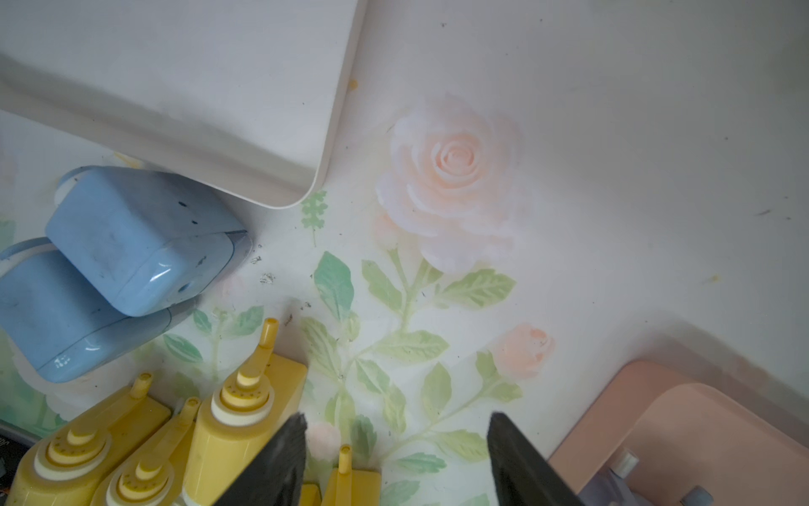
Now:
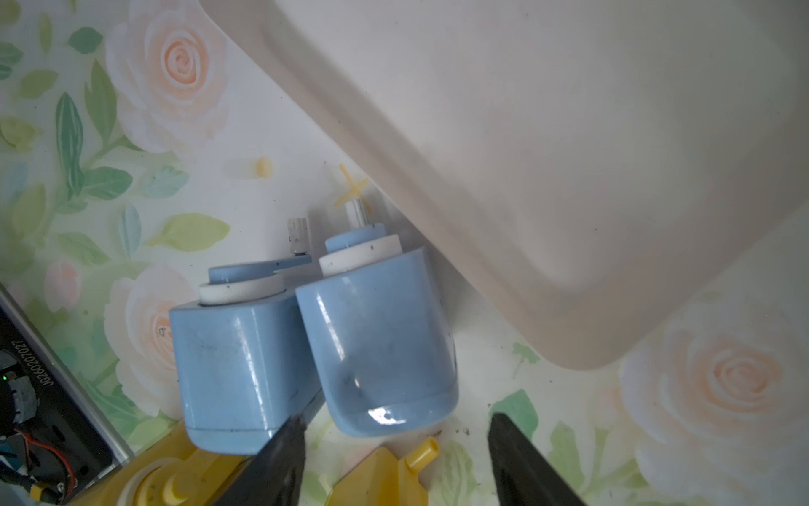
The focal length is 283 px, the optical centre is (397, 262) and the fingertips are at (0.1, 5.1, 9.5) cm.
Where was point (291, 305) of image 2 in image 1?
[53, 250]
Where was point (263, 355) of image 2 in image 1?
[49, 291]
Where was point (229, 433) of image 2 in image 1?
[59, 357]
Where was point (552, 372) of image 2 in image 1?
[337, 226]
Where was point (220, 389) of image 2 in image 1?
[36, 330]
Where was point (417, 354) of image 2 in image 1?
[130, 232]
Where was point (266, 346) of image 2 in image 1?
[48, 284]
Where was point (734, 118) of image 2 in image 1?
out of view
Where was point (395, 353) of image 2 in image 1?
[116, 238]
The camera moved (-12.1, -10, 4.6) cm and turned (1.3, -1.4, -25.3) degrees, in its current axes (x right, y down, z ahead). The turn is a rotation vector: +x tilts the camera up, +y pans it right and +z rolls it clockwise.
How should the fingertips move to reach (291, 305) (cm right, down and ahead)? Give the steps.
Same point in image 1: (53, 250)
Lens distortion: small
With the camera's turn undone = (53, 250) rotated by (-1.3, 1.4, 25.3) degrees = (107, 117)
Parallax in y = 117 − 305 = -188 px
Pixels from centre = 117 − 262 = -145 px
Depth = (focal length × move down − pixels from centre × move ahead) / parallax = (283 × (-10) − (-145) × 4.6) / (-188) = (-2830 − (-667)) / (-188) = -2163 / (-188) = 11.5 cm
Right of the camera = (x − centre x) × depth / focal length = (291 − 397) × 11.5 / 283 = -4.3 cm
Down from the camera = (y − centre y) × depth / focal length = (305 − 262) × 11.5 / 283 = 1.7 cm
Offset = (right, down, depth) − fingertips = (-4.3, 1.7, 11.5) − (0.1, 5.1, 9.5) = (-4.4, -3.4, 2.0) cm
Between the fingers? no
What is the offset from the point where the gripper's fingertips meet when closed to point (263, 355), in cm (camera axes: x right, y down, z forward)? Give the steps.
Same point in image 1: (49, 291)
Lens distortion: small
With the camera's turn undone = (49, 291) rotated by (-1.3, 1.4, 25.3) degrees = (86, 151)
Parallax in y = 151 − 355 = -204 px
Pixels from centre = 151 − 262 = -111 px
Depth = (focal length × move down − pixels from centre × move ahead) / parallax = (283 × (-10) − (-111) × 4.6) / (-204) = (-2830 − (-510.6)) / (-204) = -2319.4 / (-204) = 11.4 cm
Right of the camera ≈ -5.4 cm
Down from the camera ≈ 3.5 cm
Offset = (right, down, depth) − fingertips = (-5.4, 3.5, 11.4) − (0.1, 5.1, 9.5) = (-5.5, -1.6, 1.9) cm
Between the fingers? no
